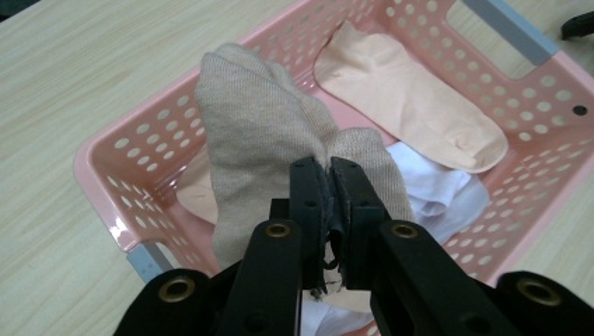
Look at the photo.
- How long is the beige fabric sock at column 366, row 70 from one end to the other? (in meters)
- 0.181 metres
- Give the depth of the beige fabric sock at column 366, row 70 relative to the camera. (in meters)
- 0.286 metres
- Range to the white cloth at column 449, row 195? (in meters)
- 0.222 metres
